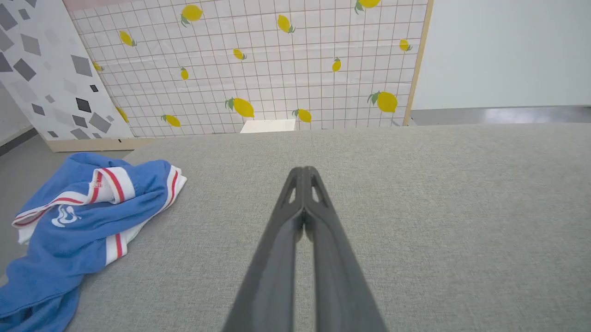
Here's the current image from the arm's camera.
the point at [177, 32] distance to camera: 31 inches.
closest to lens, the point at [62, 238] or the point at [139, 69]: The point at [62, 238].
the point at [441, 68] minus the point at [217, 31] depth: 7 inches.
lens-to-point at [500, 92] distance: 40 inches.
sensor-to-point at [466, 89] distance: 40 inches.
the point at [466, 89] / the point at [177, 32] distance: 49 inches.
